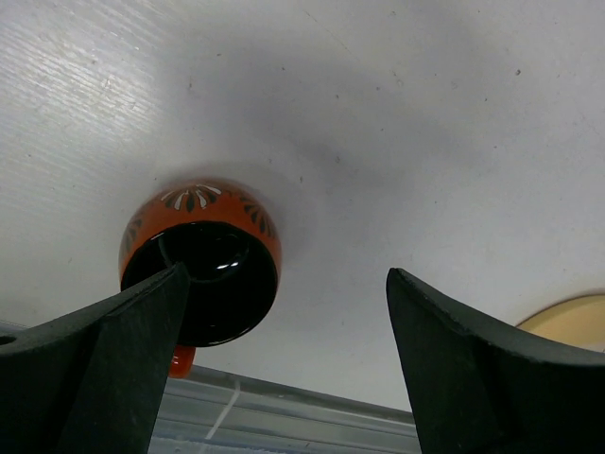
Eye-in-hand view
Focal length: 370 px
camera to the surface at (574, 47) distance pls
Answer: 0.216 meters
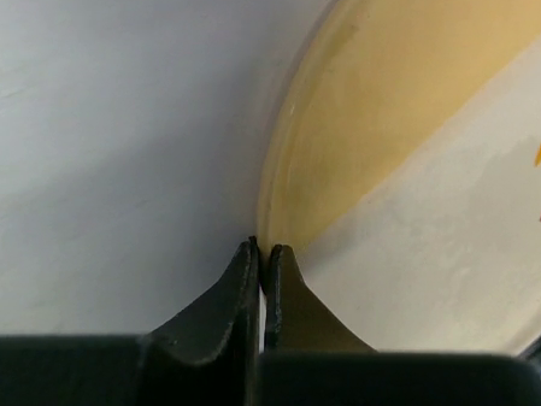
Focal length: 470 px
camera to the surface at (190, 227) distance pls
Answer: 0.145 meters
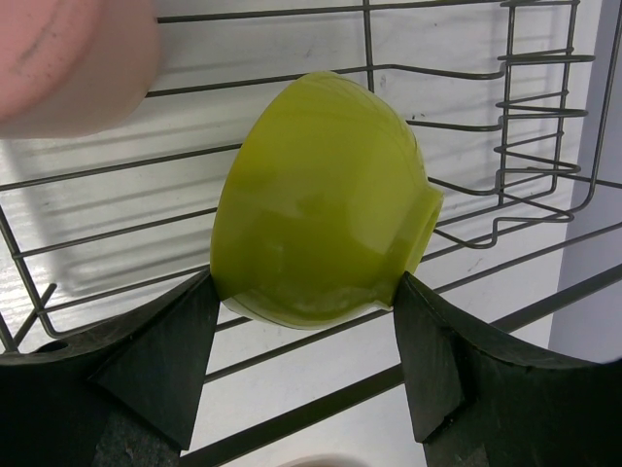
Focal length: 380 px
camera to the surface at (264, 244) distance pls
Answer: 0.120 meters
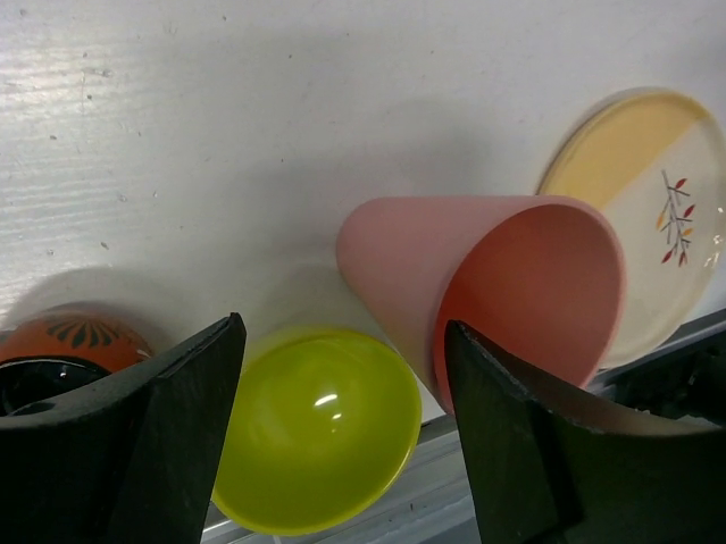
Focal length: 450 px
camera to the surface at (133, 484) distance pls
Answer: 0.078 meters
